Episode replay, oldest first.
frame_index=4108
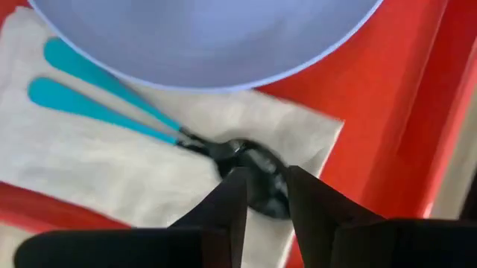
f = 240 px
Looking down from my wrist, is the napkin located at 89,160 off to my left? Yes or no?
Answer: yes
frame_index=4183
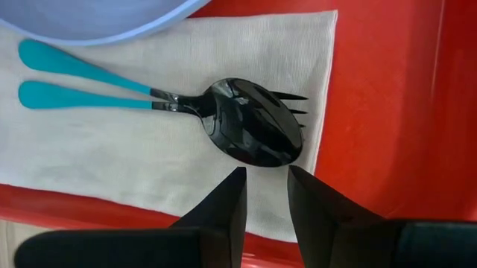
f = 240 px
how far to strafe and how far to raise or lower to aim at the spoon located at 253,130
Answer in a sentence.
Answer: Shift it 0.005 metres to the left and 0.014 metres up.
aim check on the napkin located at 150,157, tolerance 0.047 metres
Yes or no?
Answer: no
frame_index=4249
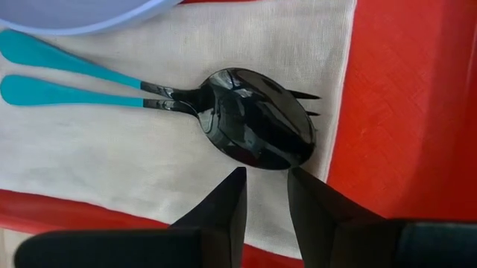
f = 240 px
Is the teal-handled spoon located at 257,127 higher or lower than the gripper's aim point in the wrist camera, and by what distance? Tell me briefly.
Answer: Should be 0.020 metres up.
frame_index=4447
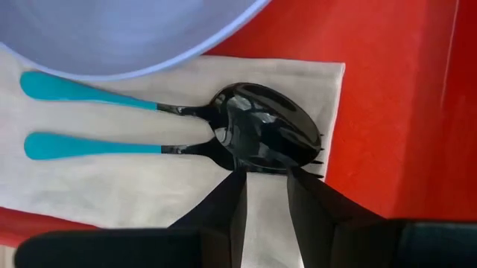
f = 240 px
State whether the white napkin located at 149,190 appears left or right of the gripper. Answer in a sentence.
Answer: The answer is left.
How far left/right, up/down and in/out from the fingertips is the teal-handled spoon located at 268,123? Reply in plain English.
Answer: Should be 0.002 metres to the right, 0.019 metres up and 0.016 metres forward.
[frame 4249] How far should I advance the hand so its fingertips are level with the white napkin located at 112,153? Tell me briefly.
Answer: Roughly 0.033 metres.
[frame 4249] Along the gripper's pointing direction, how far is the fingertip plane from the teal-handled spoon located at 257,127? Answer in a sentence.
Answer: It's 0.008 metres.
